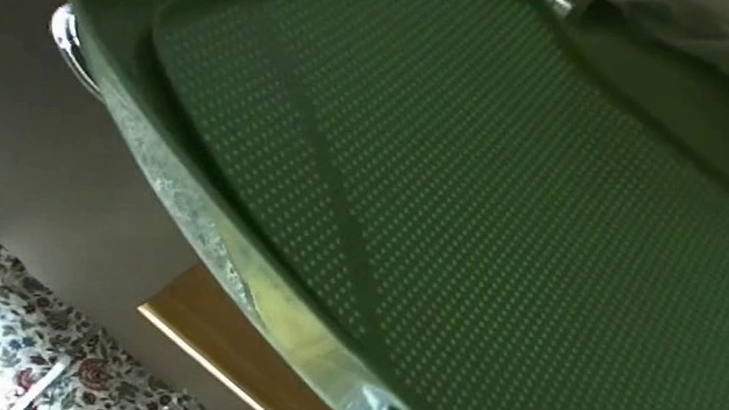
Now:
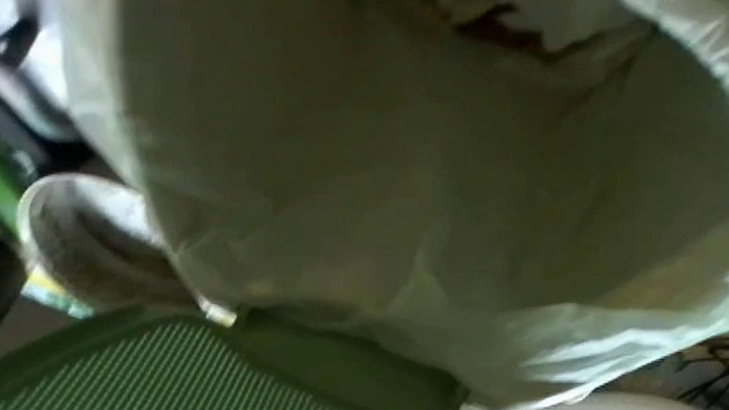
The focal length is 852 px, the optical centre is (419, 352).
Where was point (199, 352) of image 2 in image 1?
[518, 33]
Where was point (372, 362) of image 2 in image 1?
[726, 111]
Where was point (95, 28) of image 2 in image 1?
out of view
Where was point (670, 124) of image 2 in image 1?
out of view
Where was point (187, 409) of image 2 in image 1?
[495, 88]
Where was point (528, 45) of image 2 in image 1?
out of view
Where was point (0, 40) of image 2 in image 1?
out of view
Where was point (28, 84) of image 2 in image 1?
out of view
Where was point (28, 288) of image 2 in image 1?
hidden
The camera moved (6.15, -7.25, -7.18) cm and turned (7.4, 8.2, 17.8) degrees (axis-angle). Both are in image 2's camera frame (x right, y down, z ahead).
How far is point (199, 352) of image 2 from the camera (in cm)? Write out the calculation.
Same point in image 1: (518, 33)
Lens distortion: small
With the camera's turn undone = (518, 33) rotated by (-7.4, -8.2, -17.8) degrees = (314, 156)
Disparity in y = 156 - 352 = -196 px
Pixels from centre = 156 - 352 = -196 px
Depth = (focal length * move down - pixels from centre * move ahead) / disparity = (852 * (-7.25) - (-196) * (-7.18)) / (-196) = (-6177 - 1407.28) / (-196) = -7584.28 / (-196) = 38.7 cm
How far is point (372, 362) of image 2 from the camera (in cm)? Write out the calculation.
Same point in image 1: (726, 111)
Lens distortion: small
With the camera's turn undone = (726, 111) rotated by (-7.4, -8.2, -17.8) degrees = (523, 173)
Disparity in y = 173 - 362 = -189 px
Pixels from centre = 173 - 352 = -179 px
Depth = (focal length * move down - pixels from centre * move ahead) / disparity = (852 * (-7.25) - (-179) * (-7.18)) / (-189) = (-6177 - 1285.22) / (-189) = -7462.22 / (-189) = 39.5 cm
